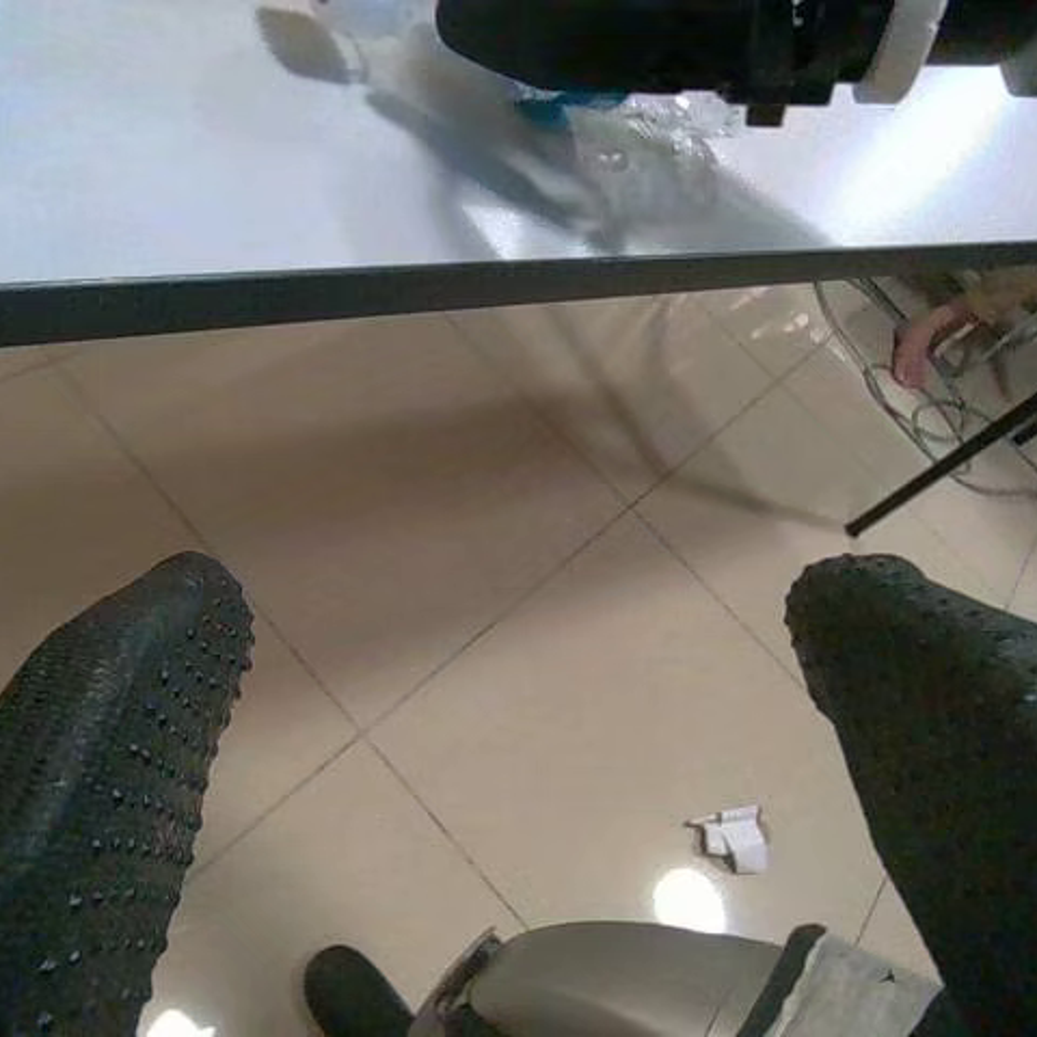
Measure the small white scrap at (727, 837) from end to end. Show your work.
Physical size ≈ 6.8 cm
Endpoints: (721, 811), (736, 873)
Size in pixels = √((736 - 721)² + (873 - 811)²) = 64 px
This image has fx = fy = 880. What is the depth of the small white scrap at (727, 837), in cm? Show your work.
Depth = focal length · physical size / size in pixels = 880 · 6.8 / 64 = 93.5 cm
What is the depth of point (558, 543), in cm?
111.2
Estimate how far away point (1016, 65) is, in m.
0.208
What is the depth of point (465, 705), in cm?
94.1
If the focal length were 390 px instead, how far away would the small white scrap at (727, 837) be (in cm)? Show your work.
Depth = focal length · physical size / size in pixels = 390 · 6.8 / 64 = 41.4 cm
